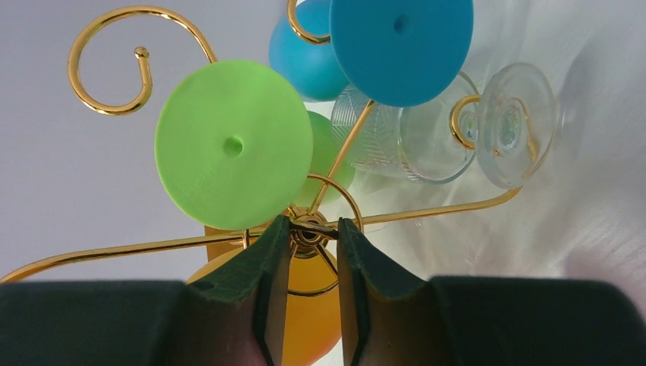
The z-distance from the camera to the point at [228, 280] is 8 cm.
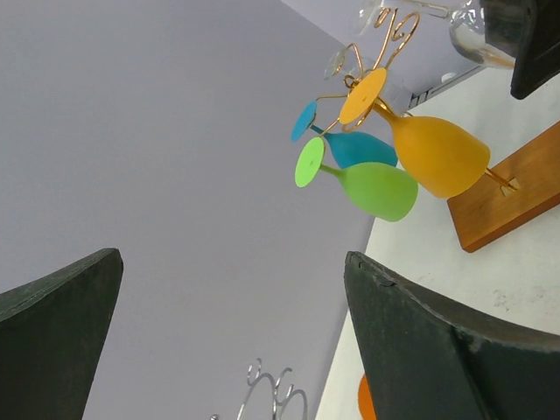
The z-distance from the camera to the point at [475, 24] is 35 cm.
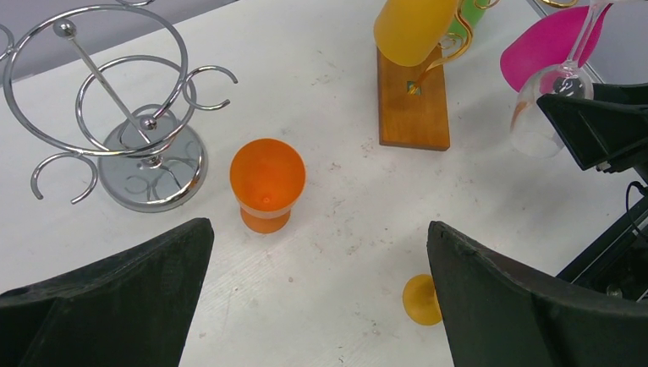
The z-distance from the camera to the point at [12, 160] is 51 cm.
